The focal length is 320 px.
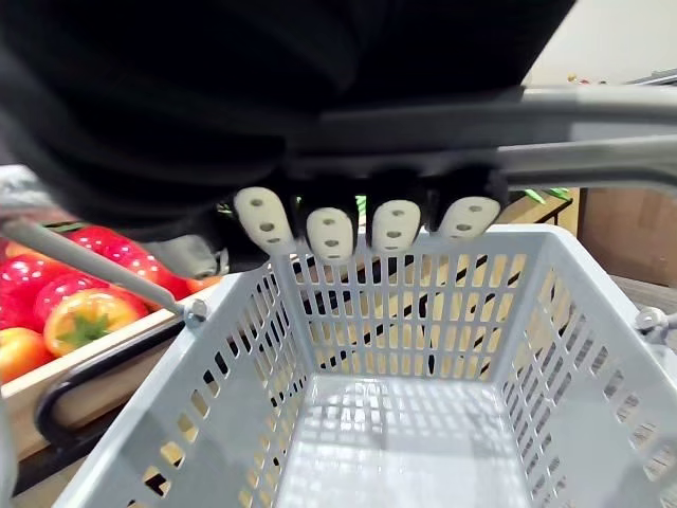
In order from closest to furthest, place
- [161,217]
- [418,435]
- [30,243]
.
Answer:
[161,217]
[30,243]
[418,435]

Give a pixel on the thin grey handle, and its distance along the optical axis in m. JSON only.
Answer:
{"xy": [572, 158], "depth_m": 0.072}

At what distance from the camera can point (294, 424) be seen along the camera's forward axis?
0.346 meters

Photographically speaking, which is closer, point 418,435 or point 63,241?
point 63,241

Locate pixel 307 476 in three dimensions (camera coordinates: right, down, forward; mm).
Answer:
(-22, 201, 304)

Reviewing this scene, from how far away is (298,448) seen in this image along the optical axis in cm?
33.2

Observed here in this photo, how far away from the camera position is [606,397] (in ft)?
0.575

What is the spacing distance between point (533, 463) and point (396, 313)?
0.178 m

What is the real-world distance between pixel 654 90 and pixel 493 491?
1.103 feet

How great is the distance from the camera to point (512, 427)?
32.0cm

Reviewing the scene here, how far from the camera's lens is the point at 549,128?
65 mm

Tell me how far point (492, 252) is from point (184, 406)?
257mm

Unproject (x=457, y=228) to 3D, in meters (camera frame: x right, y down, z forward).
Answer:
(0.034, -0.010, 0.086)

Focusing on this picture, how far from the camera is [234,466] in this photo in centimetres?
22.3

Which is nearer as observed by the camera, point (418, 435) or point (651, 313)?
point (651, 313)

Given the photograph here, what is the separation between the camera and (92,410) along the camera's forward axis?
0.250 meters

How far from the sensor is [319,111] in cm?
6.1
